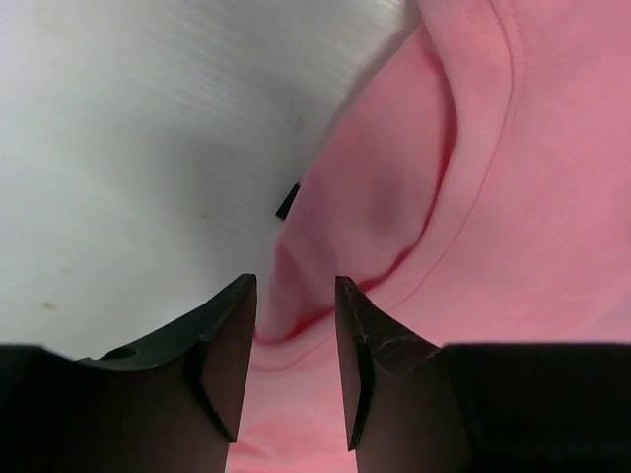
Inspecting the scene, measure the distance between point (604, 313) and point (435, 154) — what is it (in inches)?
4.60

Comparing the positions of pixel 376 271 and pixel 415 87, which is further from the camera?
pixel 376 271

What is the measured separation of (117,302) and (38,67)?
104 millimetres

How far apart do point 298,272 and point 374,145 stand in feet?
0.201

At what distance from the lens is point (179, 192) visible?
5.74 inches

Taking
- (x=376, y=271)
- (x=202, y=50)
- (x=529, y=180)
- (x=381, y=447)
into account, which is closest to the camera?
(x=381, y=447)

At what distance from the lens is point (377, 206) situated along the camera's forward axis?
14.4cm

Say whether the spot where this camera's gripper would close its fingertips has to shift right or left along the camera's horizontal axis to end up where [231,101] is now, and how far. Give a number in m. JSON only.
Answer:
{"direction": "left", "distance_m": 0.020}

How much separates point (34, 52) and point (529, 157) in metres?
0.164

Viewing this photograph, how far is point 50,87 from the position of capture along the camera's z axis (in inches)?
4.91

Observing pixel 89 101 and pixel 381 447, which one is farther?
pixel 89 101

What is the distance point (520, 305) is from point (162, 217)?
0.519 feet

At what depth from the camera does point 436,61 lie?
115 mm

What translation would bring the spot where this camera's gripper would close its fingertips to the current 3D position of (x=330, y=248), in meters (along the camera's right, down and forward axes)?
(0.014, -0.013, 0.005)

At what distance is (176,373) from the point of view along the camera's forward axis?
0.211 feet

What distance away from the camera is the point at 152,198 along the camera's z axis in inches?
5.82

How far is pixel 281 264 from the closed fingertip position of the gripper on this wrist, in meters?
0.015

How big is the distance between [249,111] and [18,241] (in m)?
0.119

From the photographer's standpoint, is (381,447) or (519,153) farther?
(519,153)

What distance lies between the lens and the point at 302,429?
22.9cm

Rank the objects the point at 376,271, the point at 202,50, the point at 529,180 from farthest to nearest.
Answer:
the point at 376,271, the point at 529,180, the point at 202,50

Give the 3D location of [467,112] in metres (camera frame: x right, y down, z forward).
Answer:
(0.051, -0.041, 0.122)

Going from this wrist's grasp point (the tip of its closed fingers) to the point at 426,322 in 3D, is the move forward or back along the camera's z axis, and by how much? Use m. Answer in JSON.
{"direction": "forward", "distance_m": 0.028}

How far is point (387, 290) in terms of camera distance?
165mm

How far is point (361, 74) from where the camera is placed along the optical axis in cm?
11.8

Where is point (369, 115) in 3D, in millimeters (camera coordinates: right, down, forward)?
(20, -40, 125)

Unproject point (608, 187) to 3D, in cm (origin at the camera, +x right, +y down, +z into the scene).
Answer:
(10.8, -1.9, 13.7)
